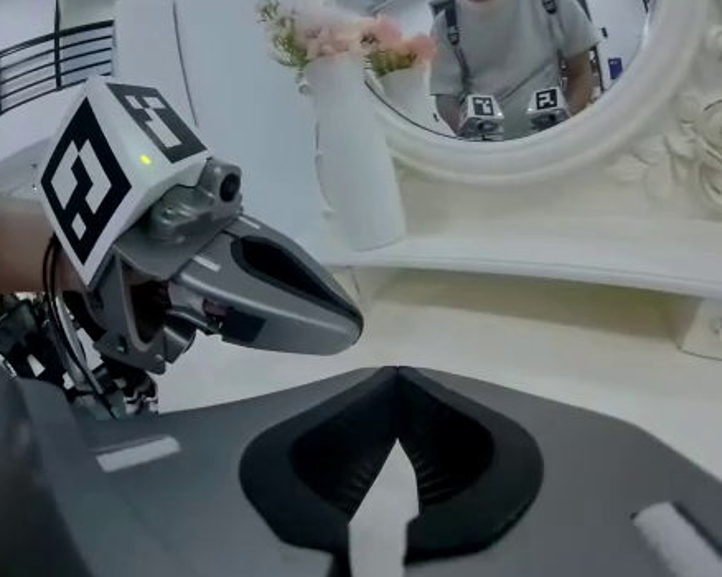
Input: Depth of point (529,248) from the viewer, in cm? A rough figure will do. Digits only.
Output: 20
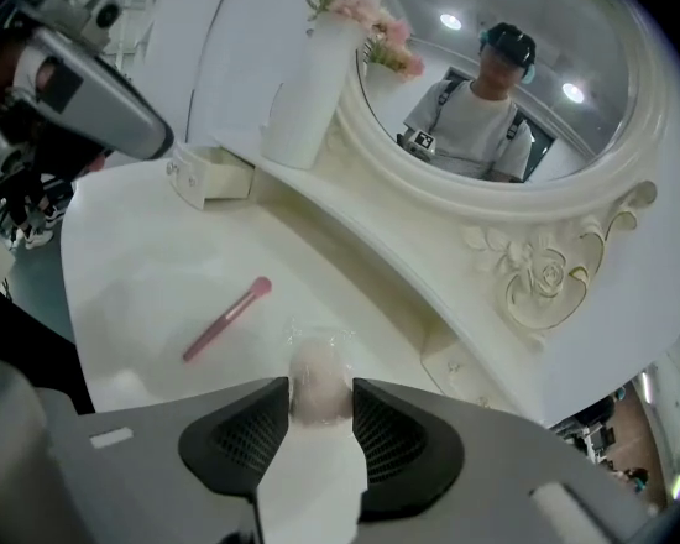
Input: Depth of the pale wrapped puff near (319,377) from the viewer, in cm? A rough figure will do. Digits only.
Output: 9
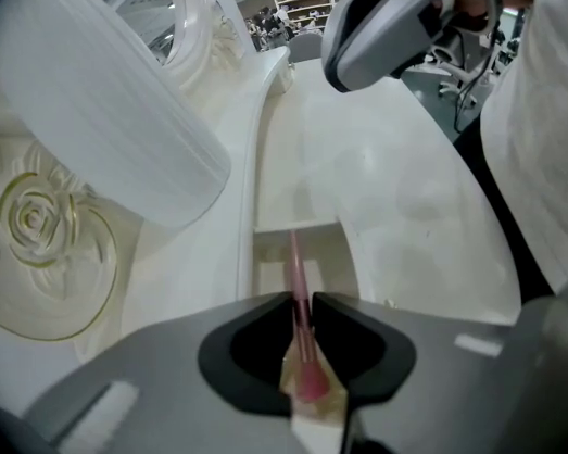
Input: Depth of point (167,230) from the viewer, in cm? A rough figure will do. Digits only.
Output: 13
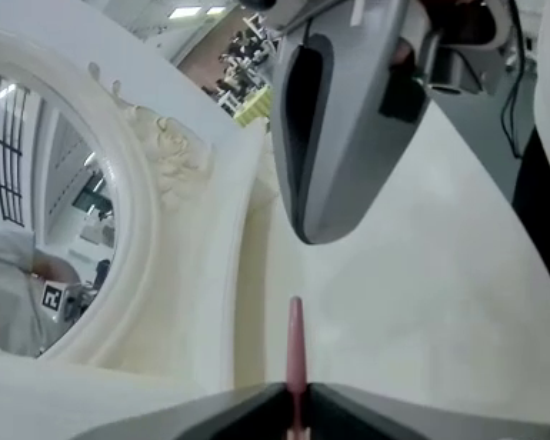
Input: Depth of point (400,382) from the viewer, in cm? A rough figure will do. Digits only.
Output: 13
